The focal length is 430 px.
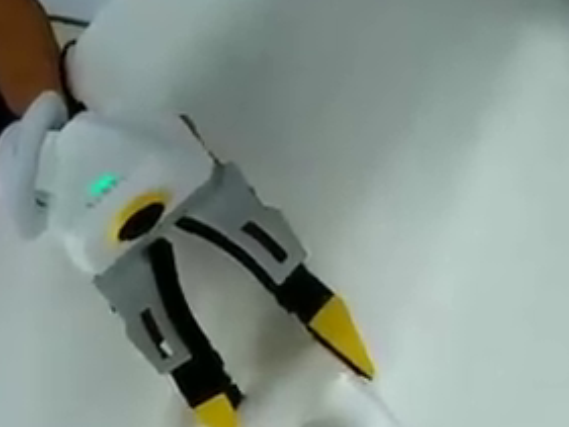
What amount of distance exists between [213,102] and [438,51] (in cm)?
19.0

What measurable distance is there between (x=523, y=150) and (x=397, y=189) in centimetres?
12.1

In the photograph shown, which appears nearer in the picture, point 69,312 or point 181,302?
point 181,302

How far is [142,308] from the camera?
0.665 feet

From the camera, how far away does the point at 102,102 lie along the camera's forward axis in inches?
12.86

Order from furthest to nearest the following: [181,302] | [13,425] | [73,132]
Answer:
1. [13,425]
2. [181,302]
3. [73,132]

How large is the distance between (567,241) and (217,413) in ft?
1.00

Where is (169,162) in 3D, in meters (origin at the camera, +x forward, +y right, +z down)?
(0.170, -0.047, -0.022)

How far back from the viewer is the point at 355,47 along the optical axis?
0.33 m

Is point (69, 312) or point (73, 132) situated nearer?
point (73, 132)

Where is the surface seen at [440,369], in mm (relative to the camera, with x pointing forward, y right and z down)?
(282, 116, 113)

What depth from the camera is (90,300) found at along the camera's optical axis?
0.30 metres

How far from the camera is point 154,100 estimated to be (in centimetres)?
32.6

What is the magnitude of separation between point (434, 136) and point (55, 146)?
0.868ft

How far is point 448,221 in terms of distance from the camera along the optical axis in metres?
0.30

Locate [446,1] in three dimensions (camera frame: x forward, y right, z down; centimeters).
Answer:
(34.5, 13.9, -21.1)

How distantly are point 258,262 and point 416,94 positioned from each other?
205mm

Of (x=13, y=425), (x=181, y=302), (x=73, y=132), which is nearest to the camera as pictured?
(x=73, y=132)

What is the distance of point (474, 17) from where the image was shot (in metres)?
0.34

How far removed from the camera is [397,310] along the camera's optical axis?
11.48 inches

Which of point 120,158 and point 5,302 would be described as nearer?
point 120,158

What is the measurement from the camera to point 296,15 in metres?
0.34

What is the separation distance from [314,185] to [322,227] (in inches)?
1.27
